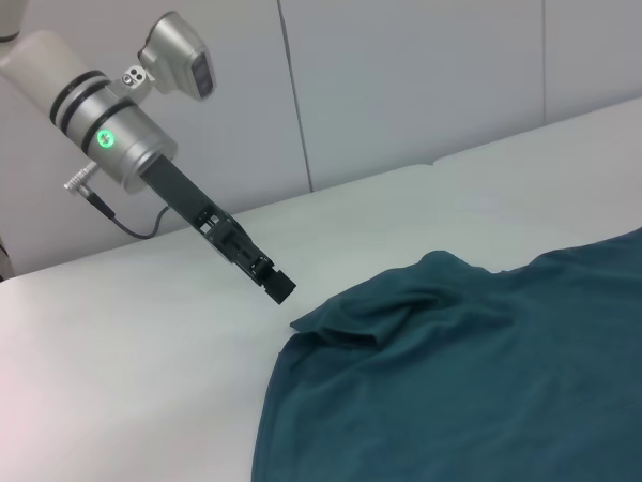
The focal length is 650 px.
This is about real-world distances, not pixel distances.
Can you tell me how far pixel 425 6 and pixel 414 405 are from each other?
23.67 inches

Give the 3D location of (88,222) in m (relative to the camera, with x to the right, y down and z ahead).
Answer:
(-0.298, -0.024, 0.837)

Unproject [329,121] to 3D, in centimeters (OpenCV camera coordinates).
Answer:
(1.1, -16.4, 89.2)

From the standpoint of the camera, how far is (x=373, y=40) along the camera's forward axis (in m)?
0.870

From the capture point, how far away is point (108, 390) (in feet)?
1.801

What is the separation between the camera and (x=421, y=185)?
2.839ft

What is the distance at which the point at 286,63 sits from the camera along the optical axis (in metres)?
0.843

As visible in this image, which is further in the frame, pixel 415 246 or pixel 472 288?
pixel 415 246

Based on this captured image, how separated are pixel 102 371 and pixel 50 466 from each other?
0.375 ft

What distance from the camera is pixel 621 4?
0.979 meters

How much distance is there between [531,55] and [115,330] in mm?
704

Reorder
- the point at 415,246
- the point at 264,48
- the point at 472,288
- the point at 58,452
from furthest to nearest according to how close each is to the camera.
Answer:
the point at 264,48, the point at 415,246, the point at 472,288, the point at 58,452

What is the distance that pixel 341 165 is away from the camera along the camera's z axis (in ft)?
3.032

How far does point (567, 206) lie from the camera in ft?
2.413

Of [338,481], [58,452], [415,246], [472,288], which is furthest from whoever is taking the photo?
[415,246]

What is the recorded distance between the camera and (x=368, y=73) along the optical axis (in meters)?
0.886

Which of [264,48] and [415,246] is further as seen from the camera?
[264,48]

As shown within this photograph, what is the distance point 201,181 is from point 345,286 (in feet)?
1.017

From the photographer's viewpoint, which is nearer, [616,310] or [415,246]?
[616,310]

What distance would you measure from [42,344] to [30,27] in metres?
0.359

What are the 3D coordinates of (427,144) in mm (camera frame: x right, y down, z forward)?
(158, -144, 961)

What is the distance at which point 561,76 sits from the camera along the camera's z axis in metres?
0.995

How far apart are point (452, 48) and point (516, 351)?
54.6 cm
